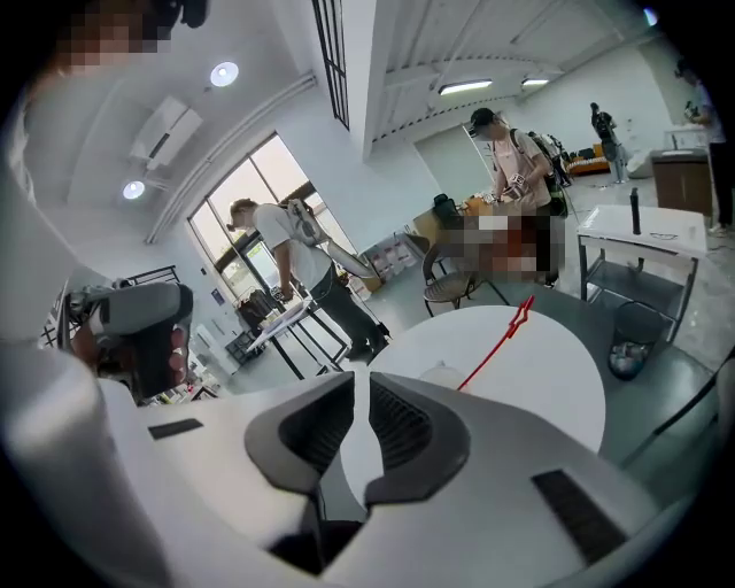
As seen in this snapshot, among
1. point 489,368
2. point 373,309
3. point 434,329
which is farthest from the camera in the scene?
point 373,309

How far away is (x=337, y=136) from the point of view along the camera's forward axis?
3.146m

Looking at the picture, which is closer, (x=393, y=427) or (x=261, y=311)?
(x=393, y=427)

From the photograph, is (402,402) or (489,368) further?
(489,368)

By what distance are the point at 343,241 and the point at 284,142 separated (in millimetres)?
2836

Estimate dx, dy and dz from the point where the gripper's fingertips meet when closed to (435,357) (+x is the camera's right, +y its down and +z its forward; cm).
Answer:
(18.4, 12.0, 28.9)

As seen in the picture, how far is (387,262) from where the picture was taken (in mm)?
3518

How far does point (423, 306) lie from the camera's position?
2159 mm

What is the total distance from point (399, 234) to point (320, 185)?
282.0 centimetres

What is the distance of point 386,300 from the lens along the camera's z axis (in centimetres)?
286.7

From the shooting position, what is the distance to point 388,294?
3.003 m

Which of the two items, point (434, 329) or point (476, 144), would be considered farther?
point (476, 144)

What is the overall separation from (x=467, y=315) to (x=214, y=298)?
18.819ft

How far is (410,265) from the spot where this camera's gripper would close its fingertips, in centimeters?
358.1

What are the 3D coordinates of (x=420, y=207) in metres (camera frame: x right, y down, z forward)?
(1.281, -1.849, 3.634)

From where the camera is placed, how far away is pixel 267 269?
167.02 inches

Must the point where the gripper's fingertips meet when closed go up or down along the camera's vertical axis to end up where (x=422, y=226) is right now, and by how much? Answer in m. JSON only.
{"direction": "up", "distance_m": 1.440}

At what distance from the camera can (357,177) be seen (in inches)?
135.42

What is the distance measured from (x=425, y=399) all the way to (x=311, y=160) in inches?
178.87

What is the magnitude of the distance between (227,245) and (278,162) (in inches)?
101.20

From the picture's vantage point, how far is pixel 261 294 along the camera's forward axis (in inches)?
157.95

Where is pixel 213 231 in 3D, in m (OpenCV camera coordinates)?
(-4.262, -1.602, 3.817)

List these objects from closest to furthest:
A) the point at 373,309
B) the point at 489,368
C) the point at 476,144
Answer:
the point at 489,368
the point at 373,309
the point at 476,144

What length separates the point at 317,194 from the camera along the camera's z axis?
379.7 centimetres

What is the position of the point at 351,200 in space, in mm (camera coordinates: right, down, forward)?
(-280, -1946, 3583)

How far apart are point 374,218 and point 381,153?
1.538 meters

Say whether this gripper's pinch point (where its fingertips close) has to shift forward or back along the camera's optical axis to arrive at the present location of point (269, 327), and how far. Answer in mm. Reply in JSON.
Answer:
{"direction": "forward", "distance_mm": 1477}
